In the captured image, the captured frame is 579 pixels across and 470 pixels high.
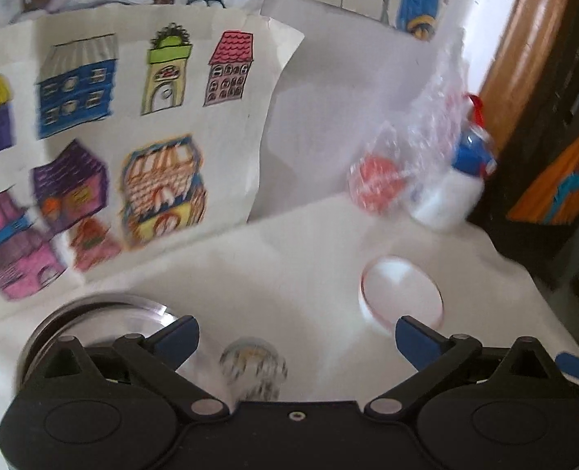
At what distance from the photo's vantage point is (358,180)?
0.384 m

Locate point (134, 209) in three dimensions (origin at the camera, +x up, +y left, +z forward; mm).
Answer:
(22, 130, 233)

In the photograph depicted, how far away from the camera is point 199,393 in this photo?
63 millimetres

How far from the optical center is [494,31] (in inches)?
12.17

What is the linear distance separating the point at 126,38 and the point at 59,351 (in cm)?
17.7

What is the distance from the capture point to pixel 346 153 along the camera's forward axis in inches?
15.04

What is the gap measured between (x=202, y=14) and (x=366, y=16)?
173 mm

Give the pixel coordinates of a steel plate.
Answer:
[98,311]

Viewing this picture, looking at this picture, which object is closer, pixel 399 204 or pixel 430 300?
pixel 430 300

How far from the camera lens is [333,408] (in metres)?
0.058

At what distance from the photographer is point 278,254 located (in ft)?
1.041

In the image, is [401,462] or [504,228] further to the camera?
[504,228]

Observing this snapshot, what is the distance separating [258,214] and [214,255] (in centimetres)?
7.3

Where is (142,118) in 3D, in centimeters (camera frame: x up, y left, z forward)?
(8.4, 10.6, 19.1)

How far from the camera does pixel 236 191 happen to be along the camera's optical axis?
297mm

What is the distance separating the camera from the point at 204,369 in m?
0.189

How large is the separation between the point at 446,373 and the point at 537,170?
780 mm

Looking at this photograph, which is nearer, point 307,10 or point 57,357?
point 57,357
